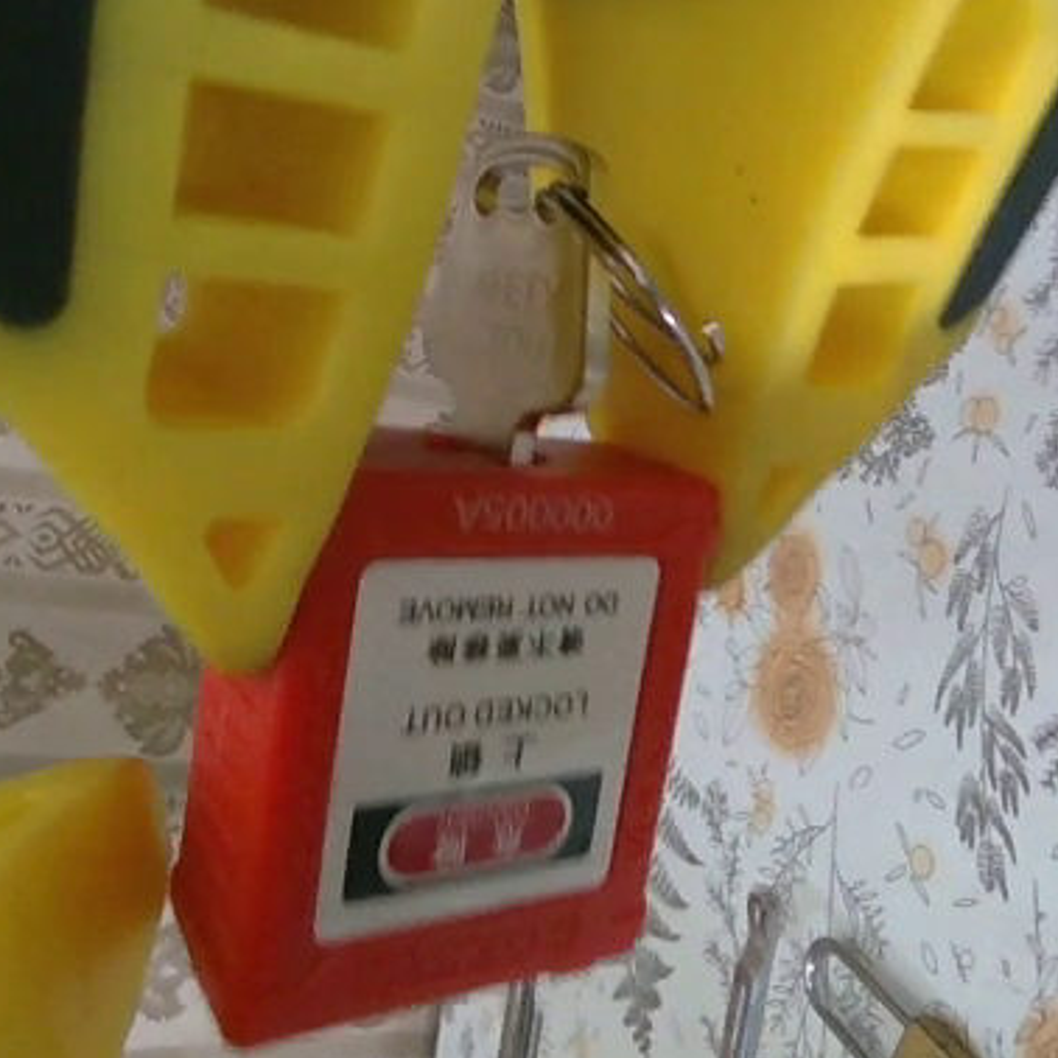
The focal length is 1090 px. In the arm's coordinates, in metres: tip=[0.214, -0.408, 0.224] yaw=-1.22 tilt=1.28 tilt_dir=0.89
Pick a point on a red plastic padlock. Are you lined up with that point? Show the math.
Red plastic padlock: pixel (438, 793)
Going straight down, the gripper lands at: (621, 801)
Error right in the picture ≈ 0.003 m
Error up in the picture ≈ -0.001 m
Picture right, in the arm's axes = (cos(yaw), sin(yaw)) = (cos(-1.22), sin(-1.22)) = (0.344, -0.939)
Picture up, in the arm's axes = (-sin(yaw), cos(yaw)) = (0.939, 0.344)
Move = error right × picture right + error up × picture up = 0.003 × (0.344, -0.939) + (-0.001) × (0.939, 0.344) = (0.000, -0.003) m
Goal = tip + move = (0.214, -0.408) + (0.000, -0.003) = (0.214, -0.411) m
Distance to move = √(0.000² + (-0.003)²) = 0.003 m
Lined up (within 0.02 m)? 0.003 < 0.02, so yes
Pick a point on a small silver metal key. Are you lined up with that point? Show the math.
Small silver metal key: pixel (516, 331)
Going straight down, the gripper lands at: (621, 801)
Error right in the picture ≈ 0.017 m (measured parallel to the ground, though from here the point appears left of the landing spot)
Error up in the picture ≈ 0.032 m
Picture right, in the arm's axes = (cos(yaw), sin(yaw)) = (cos(-1.22), sin(-1.22)) = (0.344, -0.939)
Picture up, in the arm's axes = (-sin(yaw), cos(yaw)) = (0.939, 0.344)
Move = error right × picture right + error up × picture up = 0.017 × (0.344, -0.939) + 0.032 × (0.939, 0.344) = (0.036, -0.005) m
Goal = tip + move = (0.214, -0.408) + (0.036, -0.005) = (0.250, -0.413) m
Distance to move = √(0.036² + (-0.005)²) = 0.036 m
Lined up (within 0.02 m)? 0.036 ≥ 0.02, so no
